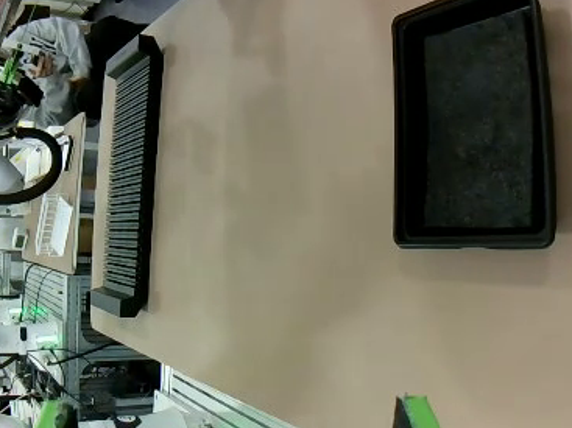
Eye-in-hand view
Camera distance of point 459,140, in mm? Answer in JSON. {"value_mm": 407}
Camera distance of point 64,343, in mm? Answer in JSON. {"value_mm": 1945}
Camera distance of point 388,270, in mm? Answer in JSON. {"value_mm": 473}
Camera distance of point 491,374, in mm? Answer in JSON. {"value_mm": 376}
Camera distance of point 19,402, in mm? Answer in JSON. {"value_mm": 2442}
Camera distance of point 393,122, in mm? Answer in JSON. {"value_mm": 483}
